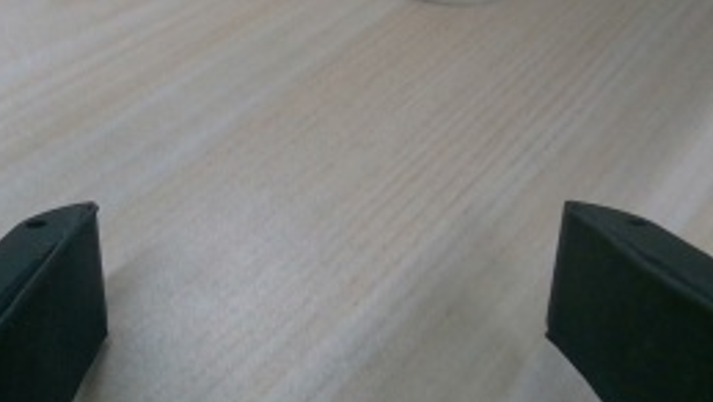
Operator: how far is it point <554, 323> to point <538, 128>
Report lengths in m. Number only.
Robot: 0.049
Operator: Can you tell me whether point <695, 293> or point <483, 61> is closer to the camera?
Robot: point <695, 293>
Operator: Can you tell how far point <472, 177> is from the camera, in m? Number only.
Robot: 0.132
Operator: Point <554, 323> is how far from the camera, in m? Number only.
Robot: 0.114
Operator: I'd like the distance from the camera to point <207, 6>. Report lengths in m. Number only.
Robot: 0.141
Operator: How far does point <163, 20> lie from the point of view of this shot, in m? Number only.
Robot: 0.136
